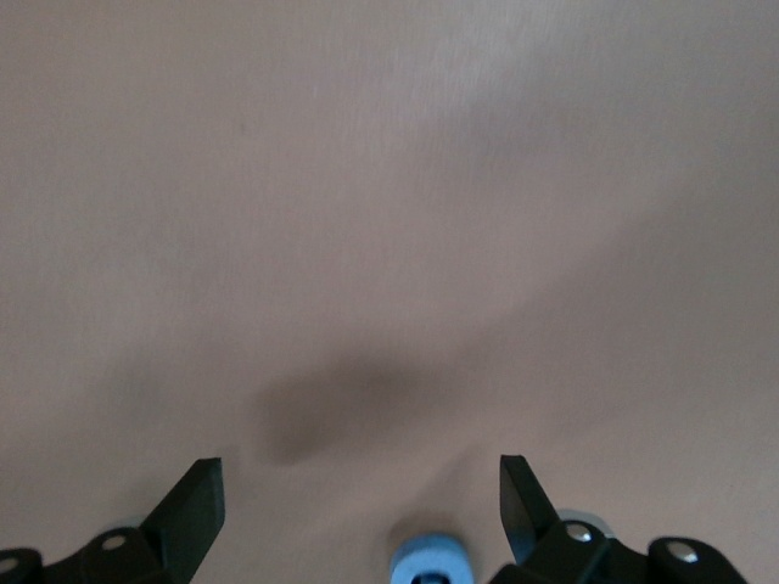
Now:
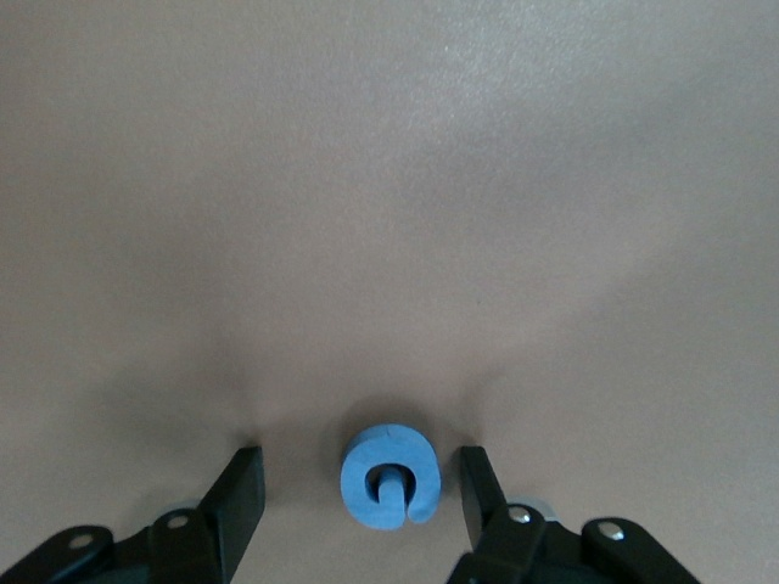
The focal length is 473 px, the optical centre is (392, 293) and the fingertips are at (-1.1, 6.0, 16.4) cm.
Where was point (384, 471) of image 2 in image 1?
[425, 577]
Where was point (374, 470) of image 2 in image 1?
[418, 576]
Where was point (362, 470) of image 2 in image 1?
[411, 578]
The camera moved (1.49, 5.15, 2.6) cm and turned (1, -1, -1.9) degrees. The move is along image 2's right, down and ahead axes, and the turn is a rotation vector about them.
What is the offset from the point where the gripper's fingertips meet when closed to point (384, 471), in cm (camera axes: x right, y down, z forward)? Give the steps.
Match in image 1: (425, 577)
Lens distortion: small
With the camera's turn undone = (425, 577) rotated by (-1, 1, 1.9) degrees = (424, 590)
Parallax in y = 590 - 471 = 119 px
Pixels from centre = 590 - 293 = 297 px
Depth = (focal length · move down - pixels from centre · move ahead) / parallax = (473 · 5.15 - 297 · 2.6) / 119 = (2435.95 - 772.2) / 119 = 1663.75 / 119 = 14.0 cm
Right of the camera = (x - centre x) · depth / focal length = (384 - 392) · 14.0 / 473 = -0.2 cm
Down from the camera = (y - centre y) · depth / focal length = (471 - 293) · 14.0 / 473 = 5.3 cm
From the fingertips = (right, down, depth) - fingertips = (-0.2, 5.3, 14.0) - (-1.1, 6.0, 16.4) = (0.9, -0.7, -2.4) cm
Between the fingers? yes
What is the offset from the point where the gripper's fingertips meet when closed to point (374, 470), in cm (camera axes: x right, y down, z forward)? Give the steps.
Match in image 1: (418, 576)
Lens distortion: small
With the camera's turn undone = (418, 576) rotated by (-1, 1, 1.9) degrees = (417, 588)
Parallax in y = 588 - 470 = 118 px
Pixels from centre = 588 - 293 = 295 px
Depth = (focal length · move down - pixels from centre · move ahead) / parallax = (473 · 5.15 - 295 · 2.6) / 118 = (2435.95 - 767) / 118 = 1668.95 / 118 = 14.1 cm
Right of the camera = (x - centre x) · depth / focal length = (374 - 392) · 14.1 / 473 = -0.5 cm
Down from the camera = (y - centre y) · depth / focal length = (470 - 293) · 14.1 / 473 = 5.3 cm
From the fingertips = (right, down, depth) - fingertips = (-0.5, 5.3, 14.1) - (-1.1, 6.0, 16.4) = (0.6, -0.7, -2.3) cm
Between the fingers? yes
